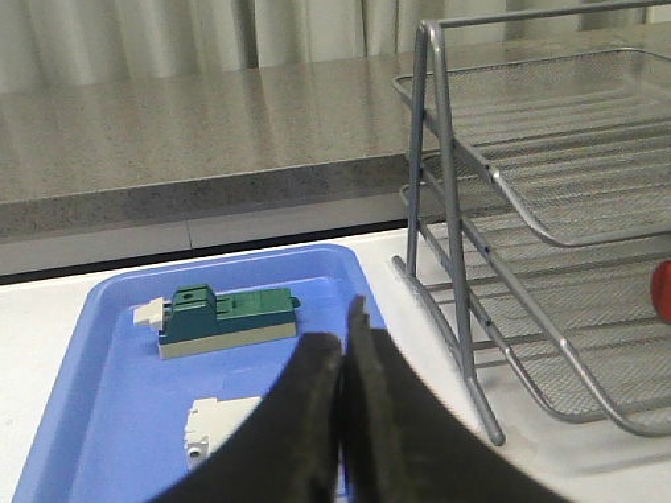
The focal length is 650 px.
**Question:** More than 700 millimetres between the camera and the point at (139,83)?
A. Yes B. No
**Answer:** A

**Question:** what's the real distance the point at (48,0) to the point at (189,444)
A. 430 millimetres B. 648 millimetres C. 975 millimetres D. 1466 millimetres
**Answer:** C

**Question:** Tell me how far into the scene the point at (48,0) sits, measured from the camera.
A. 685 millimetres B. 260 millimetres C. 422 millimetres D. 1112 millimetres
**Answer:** D

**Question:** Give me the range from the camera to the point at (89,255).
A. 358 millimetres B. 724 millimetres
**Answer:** B

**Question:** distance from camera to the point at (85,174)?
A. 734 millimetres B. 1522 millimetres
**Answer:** A

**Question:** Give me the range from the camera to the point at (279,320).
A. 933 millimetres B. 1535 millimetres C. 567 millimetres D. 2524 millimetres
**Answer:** C

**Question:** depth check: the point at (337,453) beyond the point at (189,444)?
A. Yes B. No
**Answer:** B

